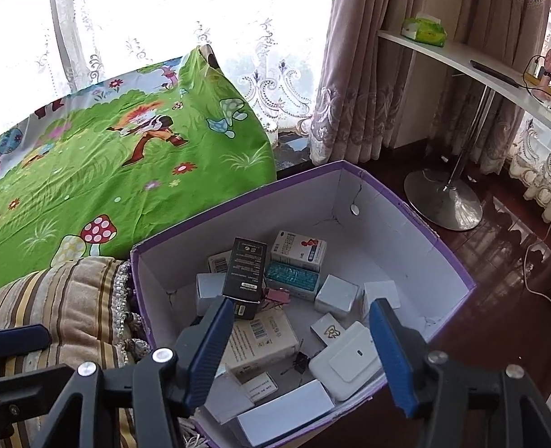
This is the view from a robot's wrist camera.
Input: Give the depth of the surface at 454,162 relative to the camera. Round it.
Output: 133 cm
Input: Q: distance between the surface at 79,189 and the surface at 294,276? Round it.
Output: 37 cm
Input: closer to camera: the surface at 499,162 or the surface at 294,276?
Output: the surface at 294,276
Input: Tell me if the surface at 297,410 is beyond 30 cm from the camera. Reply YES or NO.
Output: NO
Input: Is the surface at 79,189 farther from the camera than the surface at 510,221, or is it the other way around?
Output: the surface at 510,221
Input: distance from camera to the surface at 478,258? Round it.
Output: 96 cm
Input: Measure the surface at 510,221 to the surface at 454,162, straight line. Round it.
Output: 47 cm
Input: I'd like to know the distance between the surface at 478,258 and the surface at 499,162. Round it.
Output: 61 cm
